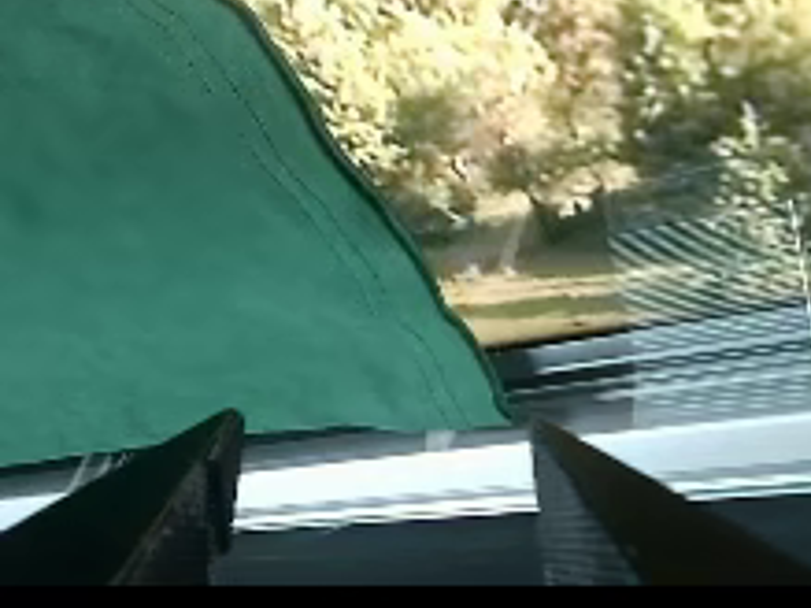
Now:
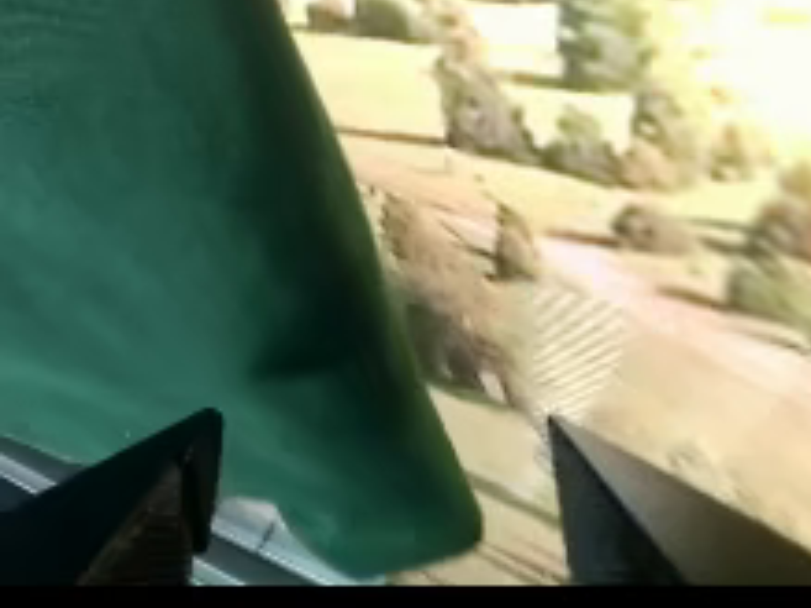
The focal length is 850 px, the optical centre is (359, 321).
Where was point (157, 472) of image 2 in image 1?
on the gripper
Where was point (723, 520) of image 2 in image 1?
on the gripper
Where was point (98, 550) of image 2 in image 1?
on the gripper
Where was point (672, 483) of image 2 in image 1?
on the gripper
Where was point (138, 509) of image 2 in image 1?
on the gripper
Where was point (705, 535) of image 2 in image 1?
on the gripper
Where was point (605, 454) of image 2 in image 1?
on the gripper
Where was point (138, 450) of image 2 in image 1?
on the gripper
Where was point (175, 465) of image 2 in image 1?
on the gripper
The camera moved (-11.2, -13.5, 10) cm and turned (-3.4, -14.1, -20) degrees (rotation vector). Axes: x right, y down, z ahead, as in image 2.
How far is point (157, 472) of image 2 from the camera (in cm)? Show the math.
In image 1: it moves with the camera, so can't triangulate
Depth ≈ 13.3 cm
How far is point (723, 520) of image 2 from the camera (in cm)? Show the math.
In image 1: it moves with the camera, so can't triangulate
Depth ≈ 11.6 cm
